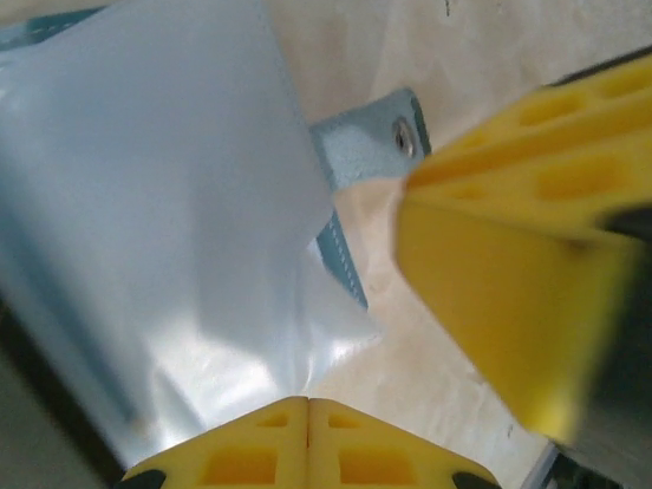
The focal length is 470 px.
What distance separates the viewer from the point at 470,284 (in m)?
0.068

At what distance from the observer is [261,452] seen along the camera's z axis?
7.0cm

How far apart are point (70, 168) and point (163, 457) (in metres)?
0.060

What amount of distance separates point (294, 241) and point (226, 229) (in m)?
0.022

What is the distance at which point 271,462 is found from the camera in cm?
7.0

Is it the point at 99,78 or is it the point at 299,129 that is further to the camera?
the point at 299,129

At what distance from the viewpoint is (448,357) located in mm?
188

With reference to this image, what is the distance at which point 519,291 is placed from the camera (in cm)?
5.9

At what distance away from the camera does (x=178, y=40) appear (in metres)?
0.112

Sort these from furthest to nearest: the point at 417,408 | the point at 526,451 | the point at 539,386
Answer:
1. the point at 526,451
2. the point at 417,408
3. the point at 539,386

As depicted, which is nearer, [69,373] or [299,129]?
[69,373]

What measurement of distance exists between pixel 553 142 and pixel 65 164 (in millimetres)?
90

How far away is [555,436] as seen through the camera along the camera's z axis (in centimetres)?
6.5

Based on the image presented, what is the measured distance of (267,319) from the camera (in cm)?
12.0

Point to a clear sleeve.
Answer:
[158, 202]

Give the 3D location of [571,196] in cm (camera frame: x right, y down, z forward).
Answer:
(3.3, -0.6, 6.4)

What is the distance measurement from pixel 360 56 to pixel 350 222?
0.184 feet

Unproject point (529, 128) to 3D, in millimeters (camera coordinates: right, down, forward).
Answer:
(34, -20, 80)
